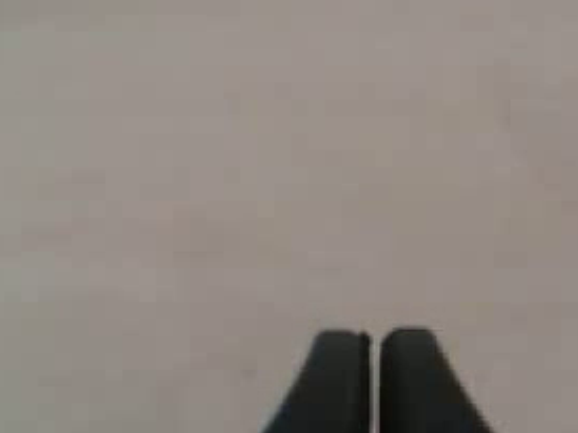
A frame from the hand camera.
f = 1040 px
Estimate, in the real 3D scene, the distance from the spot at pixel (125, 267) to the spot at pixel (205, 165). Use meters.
Approx. 0.065 meters
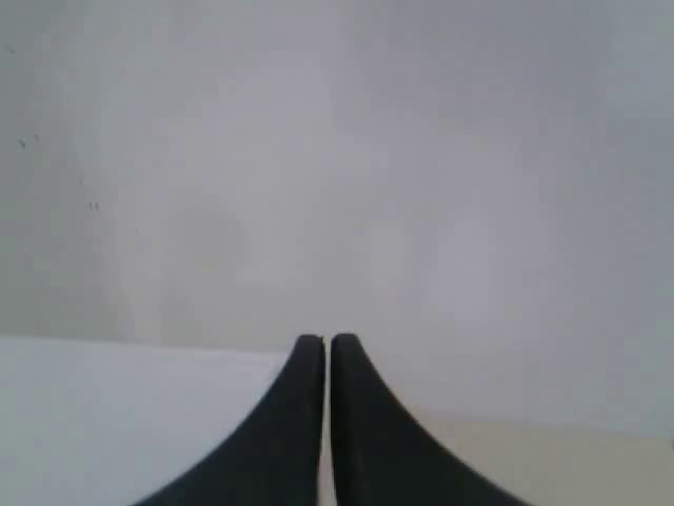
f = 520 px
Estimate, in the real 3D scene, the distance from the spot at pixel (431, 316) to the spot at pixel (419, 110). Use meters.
Approx. 0.200 meters
